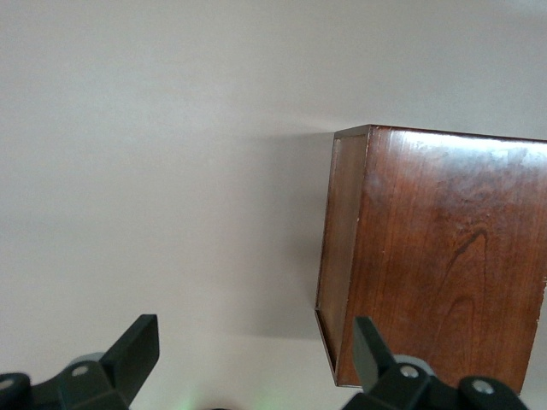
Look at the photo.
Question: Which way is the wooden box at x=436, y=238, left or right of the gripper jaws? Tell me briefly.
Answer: For the wooden box at x=436, y=238, it's right.

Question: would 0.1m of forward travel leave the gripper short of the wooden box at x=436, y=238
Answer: yep

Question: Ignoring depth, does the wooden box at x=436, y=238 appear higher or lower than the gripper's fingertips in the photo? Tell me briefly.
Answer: The wooden box at x=436, y=238 is higher in the photo.

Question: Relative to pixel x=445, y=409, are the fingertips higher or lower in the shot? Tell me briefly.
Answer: The fingertips are higher in the shot.

